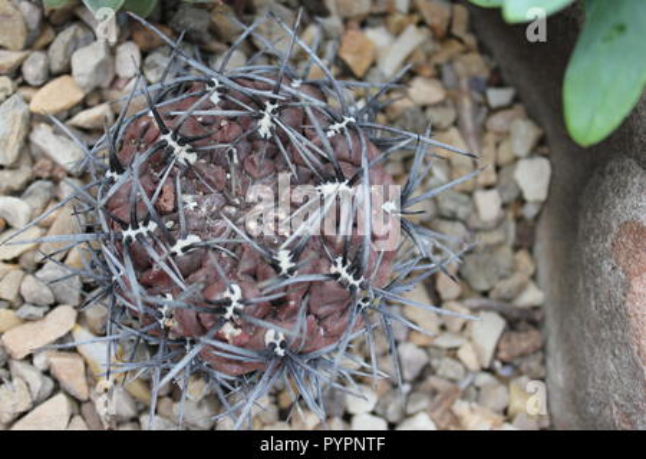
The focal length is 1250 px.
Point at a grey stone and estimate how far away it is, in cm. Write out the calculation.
Pixel: (487, 267)
Endpoints: (464, 277), (513, 254)
Size in the image = √((513 - 464)² + (277 - 254)²) = 54 px
Physical size ≈ 1.9 cm
Depth = focal length × physical size / size in the image = 1250 × 1.9 / 54 = 44.0 cm
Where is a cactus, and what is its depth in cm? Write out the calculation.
Pixel: (236, 256)
Endpoints: (132, 15), (352, 389)
Size in the image = √((352 - 132)² + (389 - 15)²) = 434 px
Physical size ≈ 11.8 cm
Depth = focal length × physical size / size in the image = 1250 × 11.8 / 434 = 34.0 cm
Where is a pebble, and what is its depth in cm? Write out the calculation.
Pixel: (48, 415)
Endpoints: (12, 429), (71, 405)
Size in the image = √((71 - 12)² + (429 - 405)²) = 64 px
Physical size ≈ 2.0 cm
Depth = focal length × physical size / size in the image = 1250 × 2.0 / 64 = 39.1 cm
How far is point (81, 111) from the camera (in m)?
0.401
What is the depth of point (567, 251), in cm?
41.8
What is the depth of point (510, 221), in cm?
44.4
